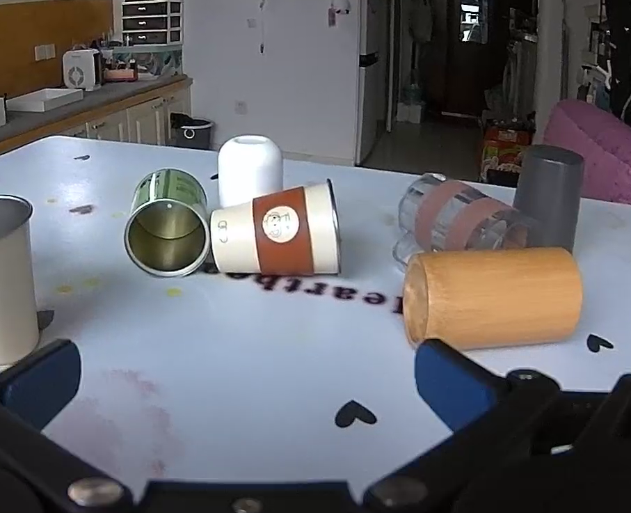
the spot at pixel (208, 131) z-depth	3.087 m.
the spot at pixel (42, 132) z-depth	1.907 m.
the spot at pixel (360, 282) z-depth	0.449 m.
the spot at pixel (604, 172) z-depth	0.923 m.
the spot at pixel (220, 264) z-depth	0.428 m.
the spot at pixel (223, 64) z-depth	2.976 m.
